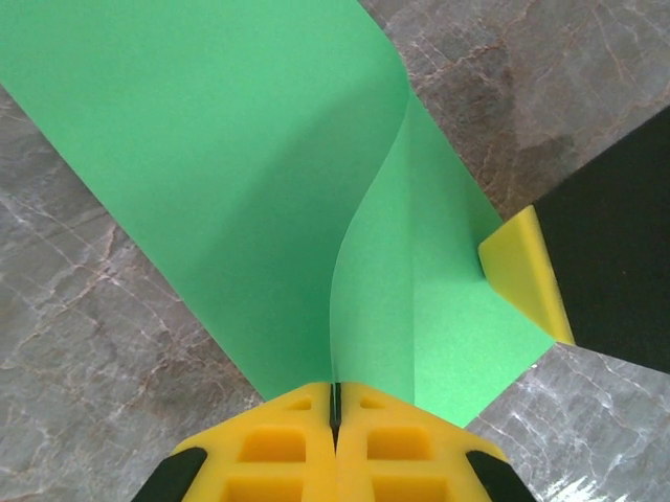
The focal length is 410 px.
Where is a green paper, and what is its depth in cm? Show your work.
Pixel: (254, 138)
Opposite edges: (162, 271), (403, 70)
Span in the image = √((403 - 162)² + (271 - 70)²) = 314 px
Real span ≈ 9.6 cm
Distance from the camera = focal length × real span / span in the image = 410 × 9.6 / 314 = 12.5 cm
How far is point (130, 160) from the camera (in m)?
0.114
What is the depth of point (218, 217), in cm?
11.9
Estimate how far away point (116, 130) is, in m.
0.113
